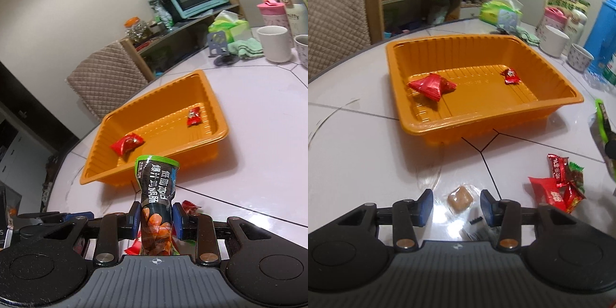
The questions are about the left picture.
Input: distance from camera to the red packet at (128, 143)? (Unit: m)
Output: approximately 0.384 m
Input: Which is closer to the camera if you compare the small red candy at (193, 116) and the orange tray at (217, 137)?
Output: the orange tray
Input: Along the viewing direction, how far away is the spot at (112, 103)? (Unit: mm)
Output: approximately 1161 mm
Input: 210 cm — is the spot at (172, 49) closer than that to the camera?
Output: yes
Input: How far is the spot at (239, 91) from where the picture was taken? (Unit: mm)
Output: approximately 339 mm
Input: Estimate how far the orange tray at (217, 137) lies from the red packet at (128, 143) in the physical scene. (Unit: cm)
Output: approximately 22.2 cm
